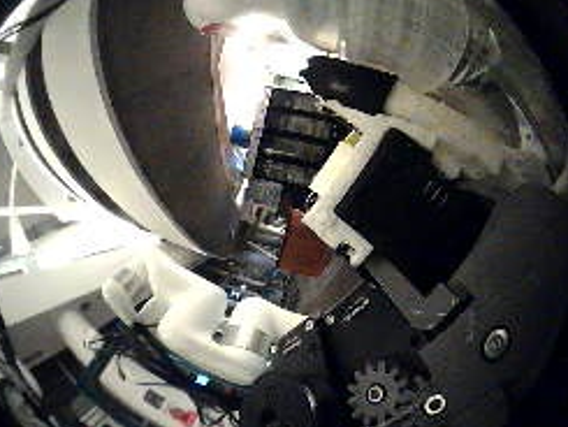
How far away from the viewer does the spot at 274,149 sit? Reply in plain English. The scene depth at the spot at 274,149 is 11.2 ft.
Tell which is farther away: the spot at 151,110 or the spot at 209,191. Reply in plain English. Between the spot at 151,110 and the spot at 209,191, the object deeper in the scene is the spot at 209,191.
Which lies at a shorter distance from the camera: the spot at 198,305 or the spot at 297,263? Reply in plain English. The nearer to the camera, of the spot at 198,305 and the spot at 297,263, is the spot at 198,305.
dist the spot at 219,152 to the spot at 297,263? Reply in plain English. Measured point to point, the spot at 219,152 and the spot at 297,263 are 7.8 ft apart.
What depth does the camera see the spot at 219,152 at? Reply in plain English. The spot at 219,152 lies at roughly 9.4 ft from the camera.
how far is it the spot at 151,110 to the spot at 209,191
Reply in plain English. The straight-line distance between the spot at 151,110 and the spot at 209,191 is 6.2 ft.
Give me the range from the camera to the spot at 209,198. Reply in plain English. The range from the camera to the spot at 209,198 is 10.2 ft.
